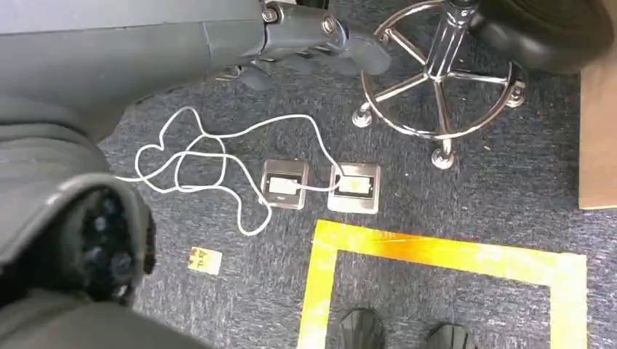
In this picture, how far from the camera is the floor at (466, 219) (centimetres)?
60.1 centimetres
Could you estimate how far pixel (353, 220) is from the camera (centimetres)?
64.7 centimetres
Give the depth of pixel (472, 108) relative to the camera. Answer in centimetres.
63.9 centimetres
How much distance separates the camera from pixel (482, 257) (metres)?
0.582 metres
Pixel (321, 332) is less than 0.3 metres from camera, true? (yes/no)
no
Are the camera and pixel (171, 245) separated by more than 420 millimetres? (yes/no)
yes
